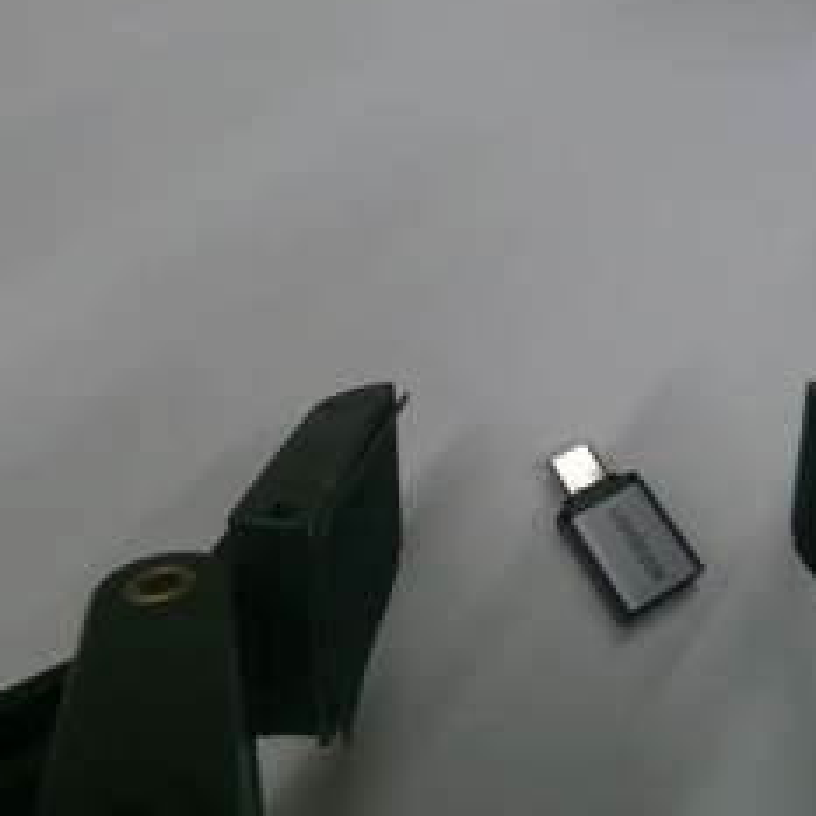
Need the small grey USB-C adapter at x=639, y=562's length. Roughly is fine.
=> 3 cm, roughly.
